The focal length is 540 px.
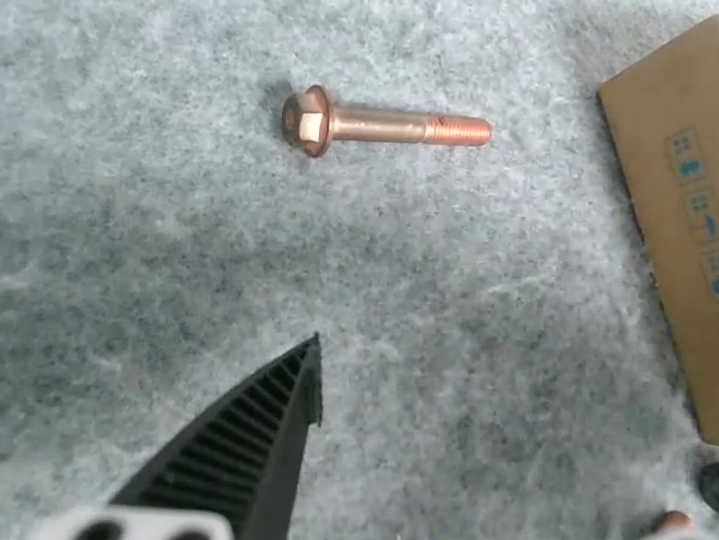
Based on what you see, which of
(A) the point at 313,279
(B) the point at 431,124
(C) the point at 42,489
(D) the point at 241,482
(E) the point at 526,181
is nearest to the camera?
(D) the point at 241,482

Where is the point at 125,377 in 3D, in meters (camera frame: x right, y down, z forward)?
(-0.058, 0.026, 0.133)

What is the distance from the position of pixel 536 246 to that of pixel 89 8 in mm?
161

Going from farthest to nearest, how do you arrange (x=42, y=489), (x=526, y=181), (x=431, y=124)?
(x=526, y=181) > (x=431, y=124) > (x=42, y=489)

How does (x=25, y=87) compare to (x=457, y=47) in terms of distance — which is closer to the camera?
(x=25, y=87)

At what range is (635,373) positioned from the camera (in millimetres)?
205

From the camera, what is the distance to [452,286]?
0.179 metres

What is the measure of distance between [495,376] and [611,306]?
0.062 meters

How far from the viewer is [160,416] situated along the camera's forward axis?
13.4 centimetres

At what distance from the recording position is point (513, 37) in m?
0.218

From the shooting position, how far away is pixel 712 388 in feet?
0.674

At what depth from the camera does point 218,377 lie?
5.58 inches

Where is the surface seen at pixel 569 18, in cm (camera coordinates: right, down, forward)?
(9.1, -10.9, 23.6)

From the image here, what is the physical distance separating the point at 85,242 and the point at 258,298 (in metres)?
0.046

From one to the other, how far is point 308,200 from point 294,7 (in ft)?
0.218

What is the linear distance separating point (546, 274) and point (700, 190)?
64 millimetres

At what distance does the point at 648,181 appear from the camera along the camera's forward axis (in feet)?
0.708

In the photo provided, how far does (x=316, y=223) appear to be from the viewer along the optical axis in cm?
16.3

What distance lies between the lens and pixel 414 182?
0.597ft

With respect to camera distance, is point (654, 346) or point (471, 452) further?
point (654, 346)

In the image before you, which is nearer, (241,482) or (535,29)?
(241,482)

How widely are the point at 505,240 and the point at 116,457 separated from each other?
0.139 meters

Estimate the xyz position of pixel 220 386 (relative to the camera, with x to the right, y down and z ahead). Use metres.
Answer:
(-0.037, 0.031, 0.142)
